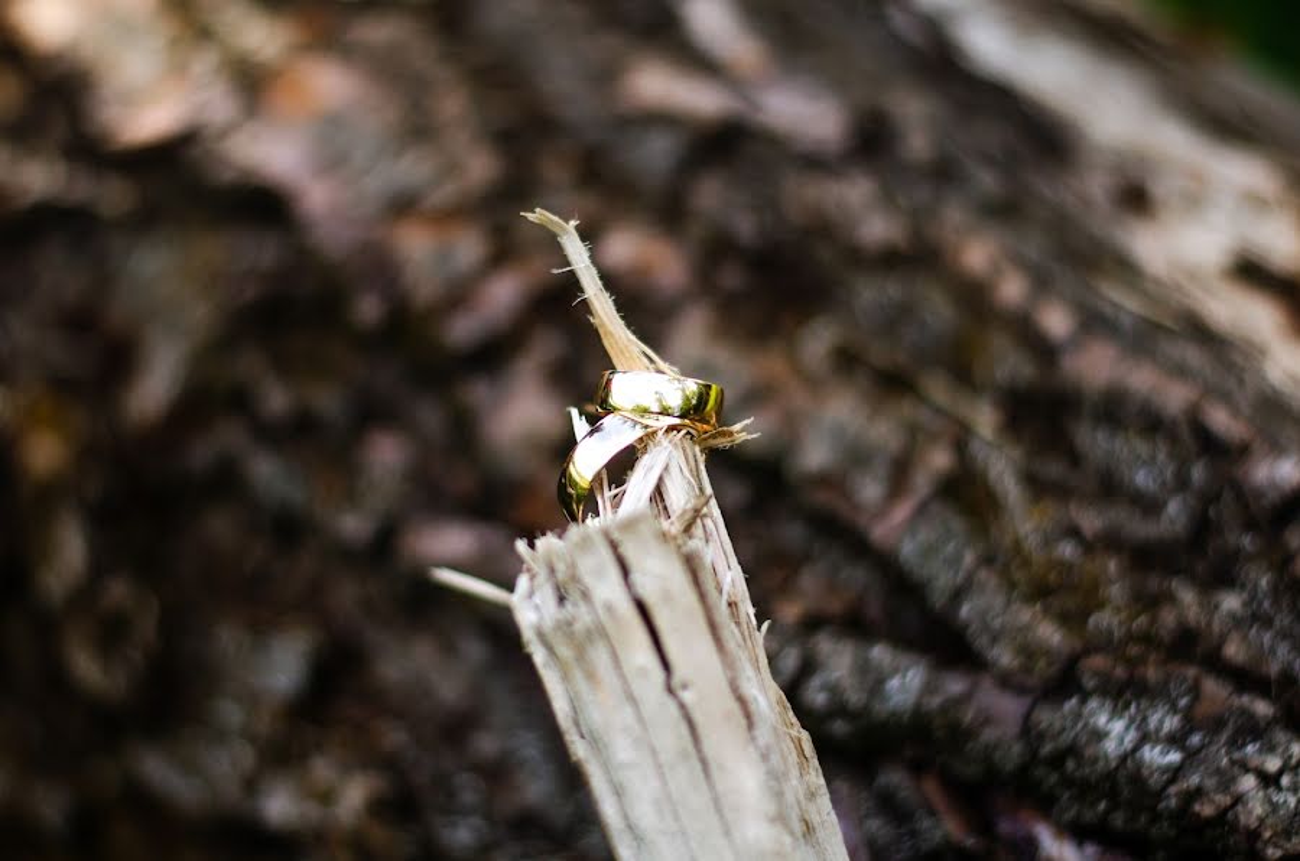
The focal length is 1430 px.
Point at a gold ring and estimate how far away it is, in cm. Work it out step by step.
Position in the image: (605, 452)
Edge pixels: (559, 491), (672, 416)
Size in pixels = √((672 − 559)² + (491 − 416)²) = 136 px
True size ≈ 2.1 cm
Distance from the camera = focal length × true size / size in pixels = 1430 × 2.1 / 136 = 22.1 cm
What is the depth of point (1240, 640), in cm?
24.9
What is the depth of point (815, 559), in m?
0.288
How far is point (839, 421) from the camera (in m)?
0.300
